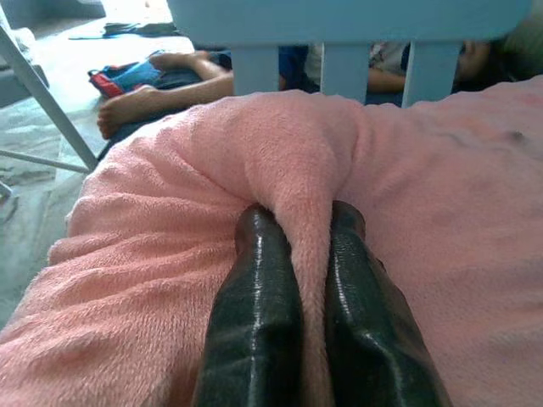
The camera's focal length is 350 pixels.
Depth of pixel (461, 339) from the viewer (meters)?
0.080 meters or so.
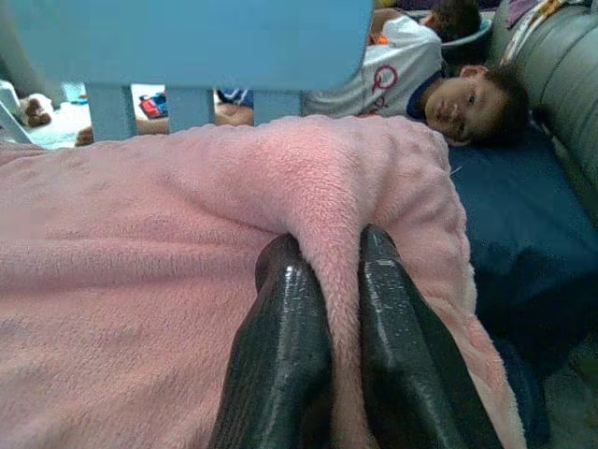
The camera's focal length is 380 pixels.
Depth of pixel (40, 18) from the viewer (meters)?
0.331 meters or so.
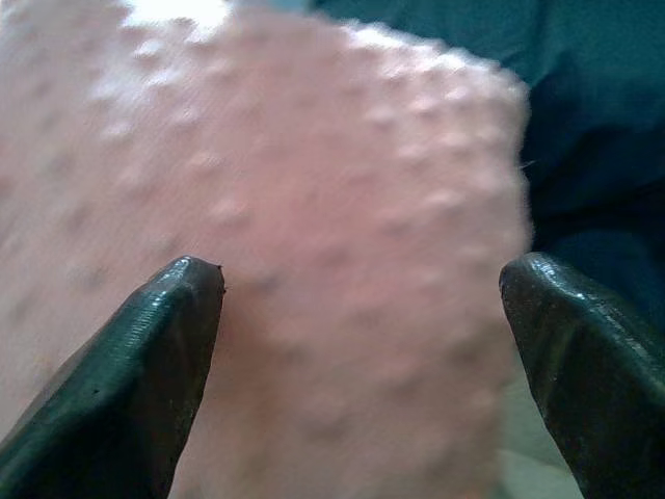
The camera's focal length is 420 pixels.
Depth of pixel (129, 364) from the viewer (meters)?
0.061 meters or so.
